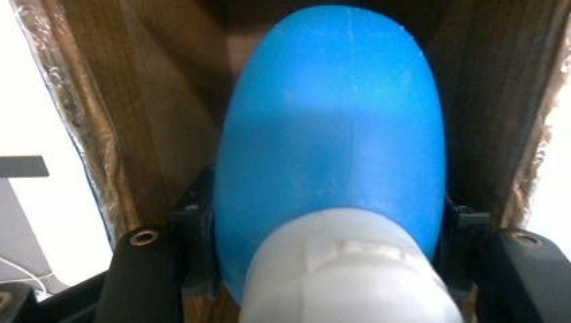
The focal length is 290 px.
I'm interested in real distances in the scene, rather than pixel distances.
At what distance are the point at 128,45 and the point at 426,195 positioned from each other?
0.248ft

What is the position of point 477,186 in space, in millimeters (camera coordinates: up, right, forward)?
(-6, 45, 68)

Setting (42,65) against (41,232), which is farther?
(41,232)

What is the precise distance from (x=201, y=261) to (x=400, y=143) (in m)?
0.056

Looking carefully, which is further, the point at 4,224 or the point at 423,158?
the point at 4,224

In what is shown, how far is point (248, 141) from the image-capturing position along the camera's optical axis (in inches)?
2.69

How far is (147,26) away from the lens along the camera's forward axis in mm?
73

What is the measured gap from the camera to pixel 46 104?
23.9 centimetres

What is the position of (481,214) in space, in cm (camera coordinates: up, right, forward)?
(-1.2, 4.4, 6.5)

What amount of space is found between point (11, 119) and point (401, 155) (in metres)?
0.317

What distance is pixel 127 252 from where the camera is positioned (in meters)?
0.061

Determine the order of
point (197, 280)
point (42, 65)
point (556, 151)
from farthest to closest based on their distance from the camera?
point (556, 151) → point (197, 280) → point (42, 65)

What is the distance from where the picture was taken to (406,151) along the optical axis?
65 millimetres

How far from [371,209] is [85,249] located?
0.339m

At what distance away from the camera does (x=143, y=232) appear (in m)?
0.067

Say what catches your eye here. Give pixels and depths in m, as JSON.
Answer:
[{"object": "blue bottle", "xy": [330, 141], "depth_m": 0.064}]

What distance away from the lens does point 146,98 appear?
0.071m

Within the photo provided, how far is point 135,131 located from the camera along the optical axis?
0.065 meters
